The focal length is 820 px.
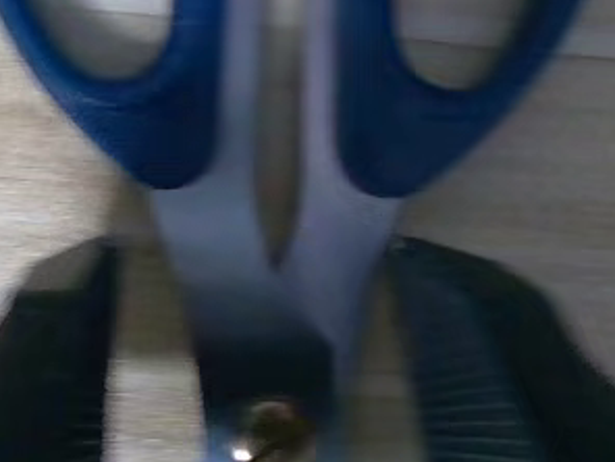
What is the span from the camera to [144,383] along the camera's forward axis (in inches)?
4.30

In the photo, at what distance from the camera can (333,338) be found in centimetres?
10.3

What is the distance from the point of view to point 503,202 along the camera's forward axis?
0.341 ft

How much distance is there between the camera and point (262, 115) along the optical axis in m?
0.10

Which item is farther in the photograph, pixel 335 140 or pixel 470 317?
pixel 335 140

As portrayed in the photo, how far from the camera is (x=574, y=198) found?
0.364ft

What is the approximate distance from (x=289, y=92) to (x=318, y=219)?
0.02 meters

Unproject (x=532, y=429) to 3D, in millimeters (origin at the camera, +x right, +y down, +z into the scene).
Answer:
(18, 16, 71)

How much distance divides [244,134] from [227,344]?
2.6 cm

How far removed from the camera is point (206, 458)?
0.332 ft

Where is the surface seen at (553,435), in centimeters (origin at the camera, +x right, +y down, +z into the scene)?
(2.0, 1.7, 7.1)

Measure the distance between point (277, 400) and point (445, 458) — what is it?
0.073 ft

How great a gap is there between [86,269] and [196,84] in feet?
0.09

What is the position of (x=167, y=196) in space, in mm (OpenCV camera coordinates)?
(-18, -4, 102)

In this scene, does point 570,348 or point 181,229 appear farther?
point 181,229

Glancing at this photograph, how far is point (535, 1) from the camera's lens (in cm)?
10.5

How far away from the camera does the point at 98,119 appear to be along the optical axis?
0.10 meters

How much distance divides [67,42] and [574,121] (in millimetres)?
67

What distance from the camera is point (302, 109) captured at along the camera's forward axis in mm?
104
